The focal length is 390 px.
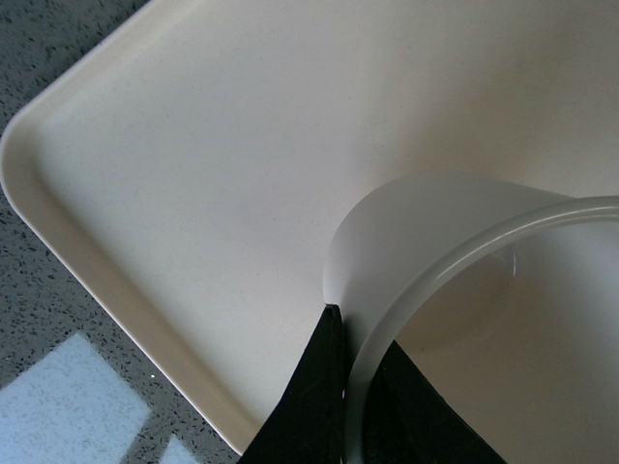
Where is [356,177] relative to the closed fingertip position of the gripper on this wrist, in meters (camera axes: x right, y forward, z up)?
(0.015, 0.092, 0.052)

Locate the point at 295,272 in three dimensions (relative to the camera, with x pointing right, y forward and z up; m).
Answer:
(-0.007, 0.199, -0.018)

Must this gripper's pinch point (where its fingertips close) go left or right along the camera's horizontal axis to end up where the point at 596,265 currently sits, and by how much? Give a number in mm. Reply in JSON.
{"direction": "right", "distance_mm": 85}

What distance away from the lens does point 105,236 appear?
194 mm

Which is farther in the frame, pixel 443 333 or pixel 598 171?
pixel 598 171

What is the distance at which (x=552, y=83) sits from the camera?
19.0 cm

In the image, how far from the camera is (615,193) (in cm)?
19.8

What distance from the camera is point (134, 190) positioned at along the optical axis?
0.193m

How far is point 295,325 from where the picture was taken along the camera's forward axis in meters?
0.203

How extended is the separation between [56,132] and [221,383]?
5.94 inches

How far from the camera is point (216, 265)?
0.198 metres

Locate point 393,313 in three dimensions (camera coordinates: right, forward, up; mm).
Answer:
(15, 70, -14)

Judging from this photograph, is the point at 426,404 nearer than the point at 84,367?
Yes

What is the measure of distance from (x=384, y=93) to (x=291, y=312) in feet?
0.394

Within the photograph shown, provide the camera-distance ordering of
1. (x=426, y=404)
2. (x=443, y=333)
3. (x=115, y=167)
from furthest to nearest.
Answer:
(x=115, y=167)
(x=443, y=333)
(x=426, y=404)

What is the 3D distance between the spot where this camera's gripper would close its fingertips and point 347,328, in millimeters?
14

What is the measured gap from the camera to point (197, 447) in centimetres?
21.0

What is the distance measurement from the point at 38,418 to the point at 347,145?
21.8 centimetres

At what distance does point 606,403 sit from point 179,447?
19.7cm

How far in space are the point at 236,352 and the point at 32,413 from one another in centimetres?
11.5

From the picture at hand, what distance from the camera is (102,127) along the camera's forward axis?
0.618ft

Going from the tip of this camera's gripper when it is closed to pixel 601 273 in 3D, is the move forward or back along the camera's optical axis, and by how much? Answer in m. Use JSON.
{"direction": "forward", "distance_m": 0.023}

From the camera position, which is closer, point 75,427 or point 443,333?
point 443,333

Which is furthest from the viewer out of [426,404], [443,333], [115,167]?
[115,167]

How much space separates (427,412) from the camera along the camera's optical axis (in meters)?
0.065

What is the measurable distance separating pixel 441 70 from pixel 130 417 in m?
0.242

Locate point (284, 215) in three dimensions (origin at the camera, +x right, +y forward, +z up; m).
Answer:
(-0.012, 0.196, 0.012)
